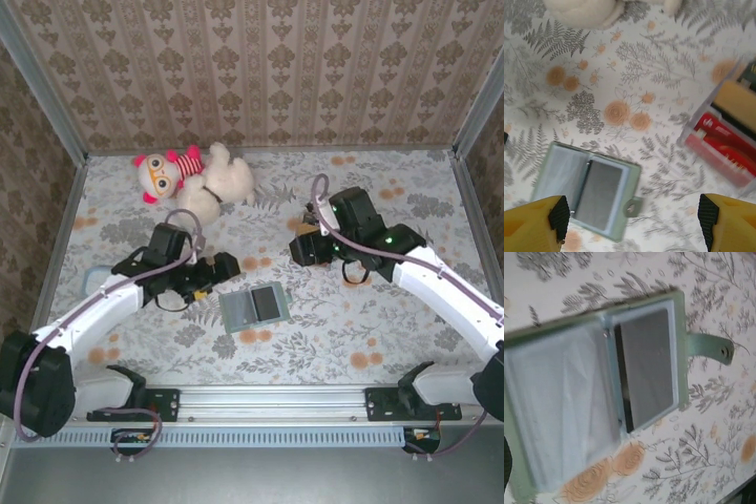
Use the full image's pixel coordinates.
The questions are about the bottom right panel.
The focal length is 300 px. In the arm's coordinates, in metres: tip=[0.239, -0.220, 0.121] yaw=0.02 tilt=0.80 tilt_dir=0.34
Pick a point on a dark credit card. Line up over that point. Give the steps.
Dark credit card: at (646, 363)
Going straight down, the gripper lands at: (528, 373)
Error right in the image: about 0.089 m
Error up in the image: about -0.015 m (measured in the arm's xy plane; from this camera angle, the point appears above the landing spot)
Image right, in the arm's axes = (cos(yaw), sin(yaw)) = (cos(0.02), sin(0.02)) = (1.000, 0.020)
Image up, in the arm's axes = (-sin(yaw), cos(yaw)) = (-0.020, 1.000)
Move = error right * image right + error up * image up = 0.089 * (1.000, 0.020) + (-0.015) * (-0.020, 1.000) = (0.089, -0.013) m
Target = tip + move = (0.239, -0.220) + (0.089, -0.013) = (0.328, -0.233) m
Distance to move = sqrt(0.089^2 + (-0.013)^2) = 0.090 m
Lined up to begin with (within 0.02 m)? 0.090 >= 0.02, so no
